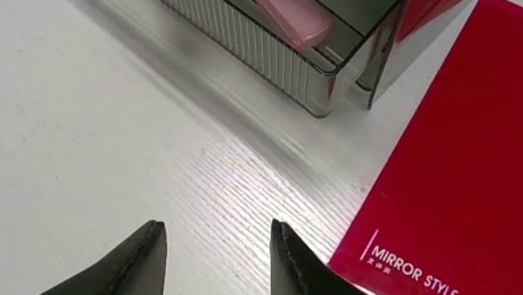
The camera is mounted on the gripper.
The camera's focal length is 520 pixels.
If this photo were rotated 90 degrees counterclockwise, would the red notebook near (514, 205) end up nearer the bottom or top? Top.
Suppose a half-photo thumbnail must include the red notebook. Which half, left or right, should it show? Right.
